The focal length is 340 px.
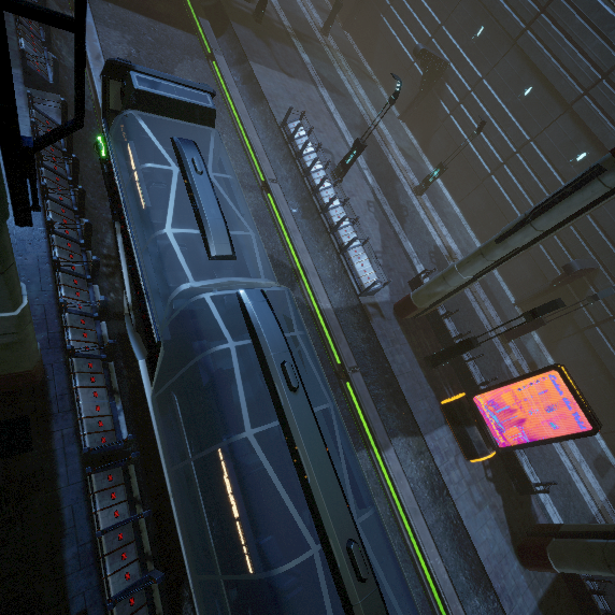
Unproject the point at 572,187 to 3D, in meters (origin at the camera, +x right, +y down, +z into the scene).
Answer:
(7.93, -3.58, 10.40)

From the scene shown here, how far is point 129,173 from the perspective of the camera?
30.2ft

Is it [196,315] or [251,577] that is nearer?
[251,577]

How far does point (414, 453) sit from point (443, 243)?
46.6 feet

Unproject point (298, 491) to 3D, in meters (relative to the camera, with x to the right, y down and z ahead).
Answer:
(-0.18, 3.66, 6.72)

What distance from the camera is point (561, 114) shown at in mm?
21298

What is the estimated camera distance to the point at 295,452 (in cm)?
522

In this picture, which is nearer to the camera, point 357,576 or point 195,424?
point 357,576

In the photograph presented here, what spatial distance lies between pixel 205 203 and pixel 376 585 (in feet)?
24.3

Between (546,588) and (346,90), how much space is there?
31047 mm

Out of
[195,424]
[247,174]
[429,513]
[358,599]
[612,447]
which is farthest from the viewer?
[612,447]

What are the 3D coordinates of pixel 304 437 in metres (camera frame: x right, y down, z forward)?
(-0.04, 2.01, 5.27)

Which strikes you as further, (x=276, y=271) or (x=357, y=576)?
(x=276, y=271)

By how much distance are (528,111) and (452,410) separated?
2057cm

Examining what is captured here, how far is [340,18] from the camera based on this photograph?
34.6 metres

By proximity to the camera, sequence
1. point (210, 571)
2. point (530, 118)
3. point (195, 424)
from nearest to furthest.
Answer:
point (195, 424) < point (210, 571) < point (530, 118)

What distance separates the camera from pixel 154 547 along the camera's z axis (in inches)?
311

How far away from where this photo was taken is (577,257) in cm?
2094

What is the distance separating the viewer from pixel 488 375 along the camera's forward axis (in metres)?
17.8

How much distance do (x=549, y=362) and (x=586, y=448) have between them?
5238 mm

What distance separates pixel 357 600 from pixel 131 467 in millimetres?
6154

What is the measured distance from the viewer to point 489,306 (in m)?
21.5

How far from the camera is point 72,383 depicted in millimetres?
7926
